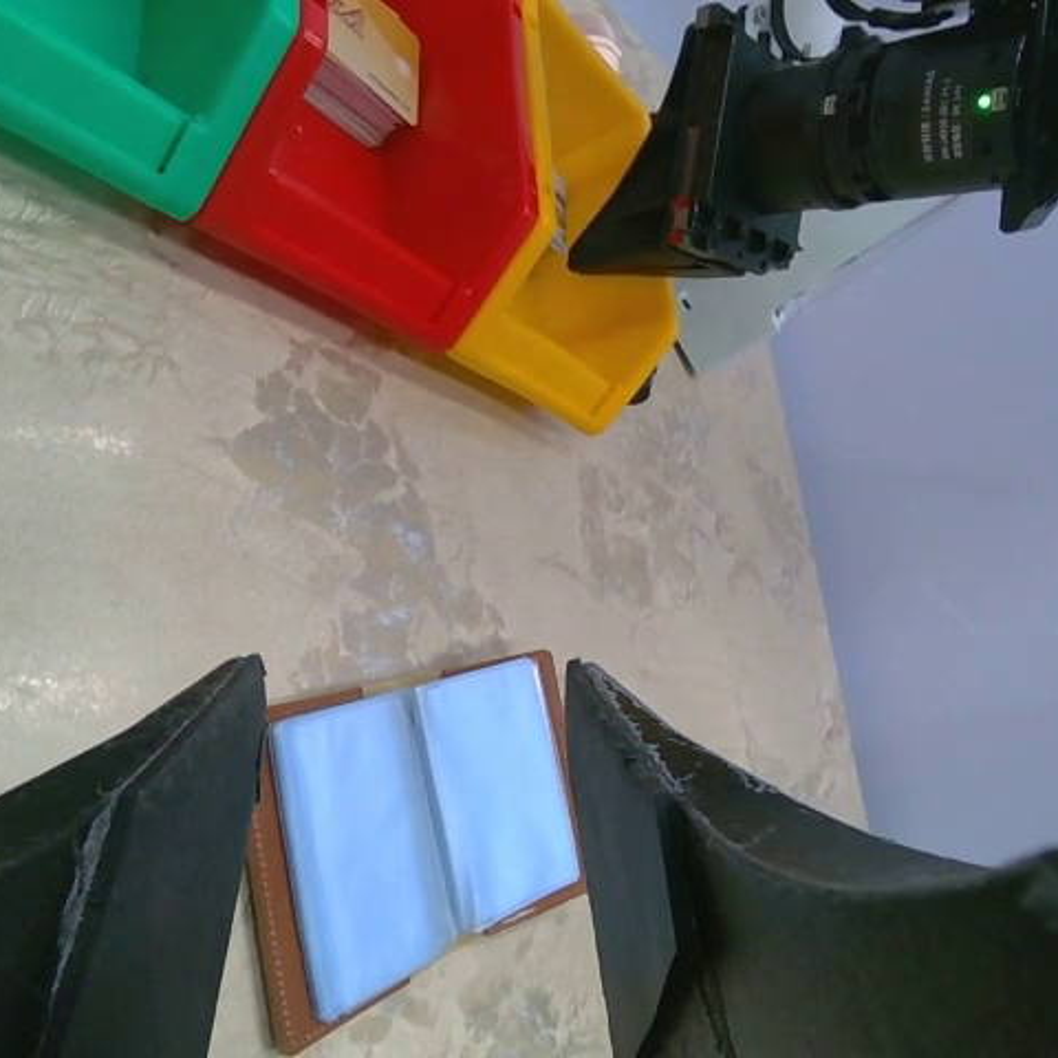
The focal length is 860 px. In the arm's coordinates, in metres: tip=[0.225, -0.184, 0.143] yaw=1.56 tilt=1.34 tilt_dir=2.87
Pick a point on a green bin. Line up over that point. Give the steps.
Green bin: pixel (139, 89)
Where the gripper would land: (59, 750)
Gap right in the image ≈ -0.032 m (measured in the arm's xy plane; from this camera angle, the point appears right of the landing spot)
Gap up in the image ≈ 0.176 m
Image right, in the arm's axes = (cos(yaw), sin(yaw)) = (cos(1.56), sin(1.56)) = (0.011, 1.000)
Image up, in the arm's axes = (-sin(yaw), cos(yaw)) = (-1.000, 0.011)
Move = gap right × image right + gap up × image up = -0.032 × (0.011, 1.000) + 0.176 × (-1.000, 0.011) = (-0.176, -0.030) m
Target = tip + move = (0.225, -0.184) + (-0.176, -0.030) = (0.049, -0.214) m
Length of the move = √((-0.176)² + (-0.030)²) = 0.179 m
Lined up before the move (within 0.02 m)? 0.179 ≥ 0.02, so no
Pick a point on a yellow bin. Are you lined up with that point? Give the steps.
Yellow bin: pixel (560, 364)
Where the gripper would land: (59, 750)
Gap right in the image ≈ 0.183 m
Gap up in the image ≈ 0.191 m
Image right, in the arm's axes = (cos(yaw), sin(yaw)) = (cos(1.56), sin(1.56)) = (0.011, 1.000)
Image up, in the arm's axes = (-sin(yaw), cos(yaw)) = (-1.000, 0.011)
Move = gap right × image right + gap up × image up = 0.183 × (0.011, 1.000) + 0.191 × (-1.000, 0.011) = (-0.189, 0.185) m
Target = tip + move = (0.225, -0.184) + (-0.189, 0.185) = (0.036, 0.001) m
Length of the move = √((-0.189)² + 0.185²) = 0.264 m
Lined up (within 0.02 m)? 0.264 ≥ 0.02, so no
